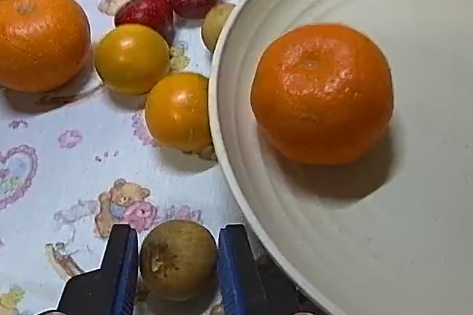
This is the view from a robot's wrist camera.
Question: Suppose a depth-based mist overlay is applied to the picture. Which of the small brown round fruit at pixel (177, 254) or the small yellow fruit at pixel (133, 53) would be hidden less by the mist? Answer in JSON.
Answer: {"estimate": "the small brown round fruit"}

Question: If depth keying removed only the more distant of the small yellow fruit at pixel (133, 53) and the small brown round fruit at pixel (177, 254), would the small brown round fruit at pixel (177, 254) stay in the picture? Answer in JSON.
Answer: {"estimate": "yes"}

